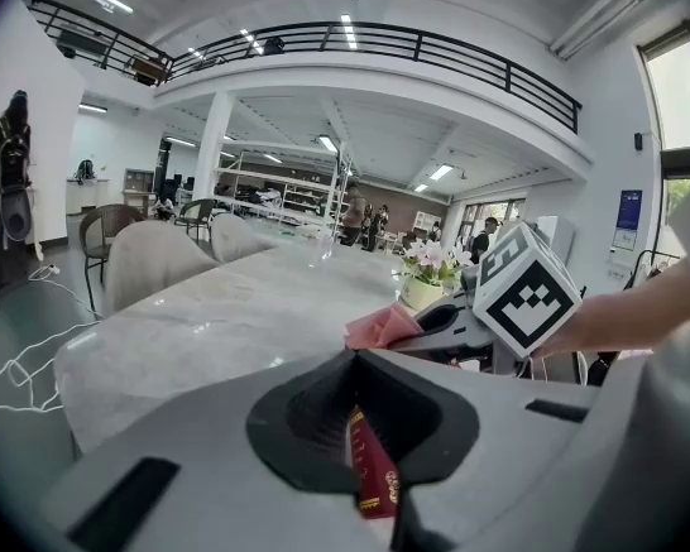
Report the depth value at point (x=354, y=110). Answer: I'd estimate 244.3cm.
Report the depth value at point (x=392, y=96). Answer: I'd estimate 155.0cm.
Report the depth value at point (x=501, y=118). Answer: I'd estimate 135.2cm.
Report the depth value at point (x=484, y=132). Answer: I'd estimate 161.0cm.
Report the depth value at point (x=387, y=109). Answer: I'd estimate 222.1cm.
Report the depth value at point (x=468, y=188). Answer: I'd estimate 419.4cm.
